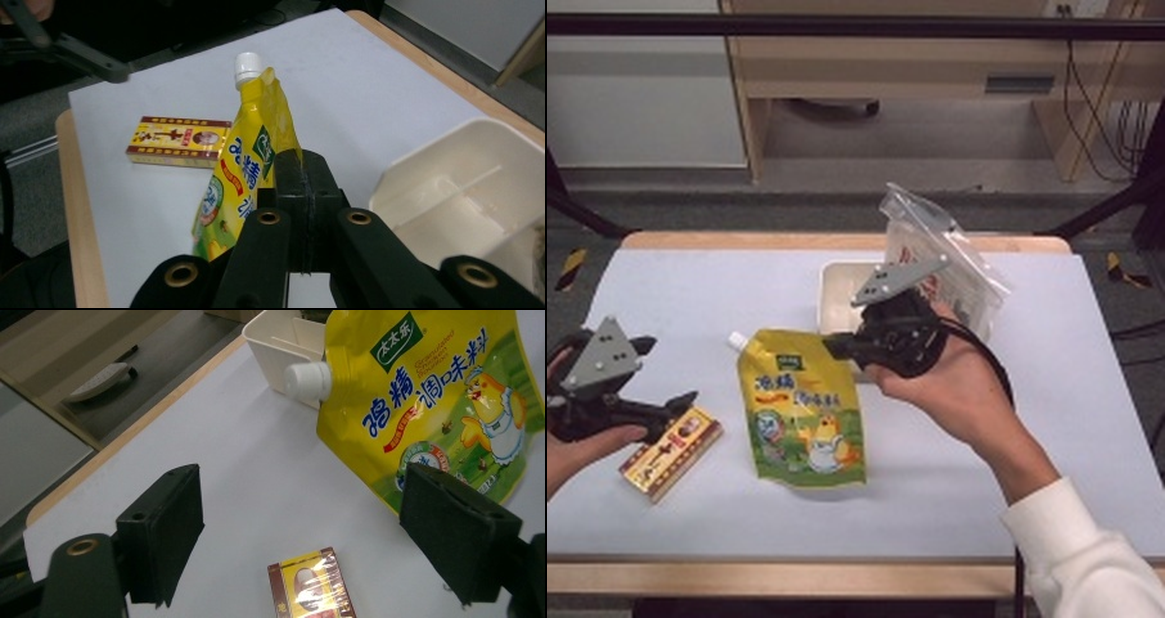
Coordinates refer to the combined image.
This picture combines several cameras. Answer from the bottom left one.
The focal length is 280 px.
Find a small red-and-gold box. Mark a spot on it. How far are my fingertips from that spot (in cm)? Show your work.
Where the fingertips would meet: pixel (297, 482), depth ~ 11.4 cm
Small red-and-gold box: pixel (313, 586), depth ~ 22.1 cm
Ahead = object depth - fingertip depth = 22.1 - 11.4 = 10.7 cm
Right of the fingertips ~ 2.2 cm
Down from the fingertips ~ 9.0 cm
Distance = sqrt(ahead**2 + right**2 + down**2) = sqrt(10.7**2 + 2.2**2 + 9.0**2) = 14.2 cm
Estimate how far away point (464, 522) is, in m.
0.067
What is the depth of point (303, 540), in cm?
26.8
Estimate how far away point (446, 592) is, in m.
0.214
